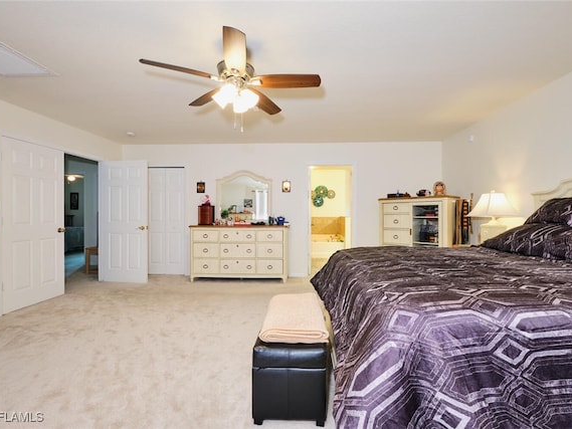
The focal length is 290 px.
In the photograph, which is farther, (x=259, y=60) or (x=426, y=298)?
(x=259, y=60)

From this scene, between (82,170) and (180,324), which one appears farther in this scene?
(82,170)

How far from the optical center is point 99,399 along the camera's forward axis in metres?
1.74

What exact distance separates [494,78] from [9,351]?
4707 mm

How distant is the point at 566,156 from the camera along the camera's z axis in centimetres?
250

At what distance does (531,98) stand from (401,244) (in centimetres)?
236

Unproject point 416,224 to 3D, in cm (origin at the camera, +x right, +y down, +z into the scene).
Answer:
(197, 15, 428)

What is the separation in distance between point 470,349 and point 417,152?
15.0ft

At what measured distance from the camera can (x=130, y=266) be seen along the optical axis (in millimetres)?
4703

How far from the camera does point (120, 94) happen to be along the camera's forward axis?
3.03 meters

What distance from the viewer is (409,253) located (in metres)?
2.26

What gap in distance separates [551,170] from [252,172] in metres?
4.01

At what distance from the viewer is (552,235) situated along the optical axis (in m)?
1.90

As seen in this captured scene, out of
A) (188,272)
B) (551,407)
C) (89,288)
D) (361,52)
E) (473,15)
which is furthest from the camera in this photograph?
(188,272)

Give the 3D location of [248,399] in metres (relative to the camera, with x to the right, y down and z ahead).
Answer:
(-0.22, 1.09, 1.71)

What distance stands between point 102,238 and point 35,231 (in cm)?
114

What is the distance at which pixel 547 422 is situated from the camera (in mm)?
940

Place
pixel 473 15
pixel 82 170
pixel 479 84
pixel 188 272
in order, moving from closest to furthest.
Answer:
pixel 473 15 < pixel 479 84 < pixel 188 272 < pixel 82 170

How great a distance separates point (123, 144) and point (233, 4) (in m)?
4.42

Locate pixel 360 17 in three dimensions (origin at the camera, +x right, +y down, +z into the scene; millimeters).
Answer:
(468, -1233, 1789)

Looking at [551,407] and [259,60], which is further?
[259,60]

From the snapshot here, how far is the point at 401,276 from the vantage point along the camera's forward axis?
144 cm

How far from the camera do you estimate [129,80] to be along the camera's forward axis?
2.71 meters
